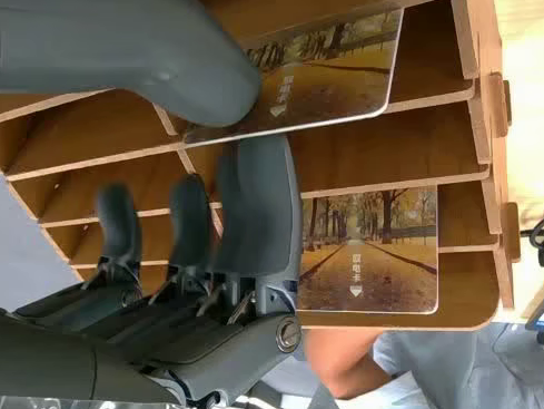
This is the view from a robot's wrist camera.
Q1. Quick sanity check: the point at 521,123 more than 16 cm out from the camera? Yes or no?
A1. yes

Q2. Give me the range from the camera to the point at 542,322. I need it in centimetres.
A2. Close to 46.3 cm.

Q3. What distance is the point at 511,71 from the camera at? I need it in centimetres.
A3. The camera is 24.6 cm from the point at 511,71.

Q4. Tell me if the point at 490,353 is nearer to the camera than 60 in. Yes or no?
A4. yes

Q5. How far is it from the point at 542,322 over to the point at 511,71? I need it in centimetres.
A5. Just about 31.4 cm.

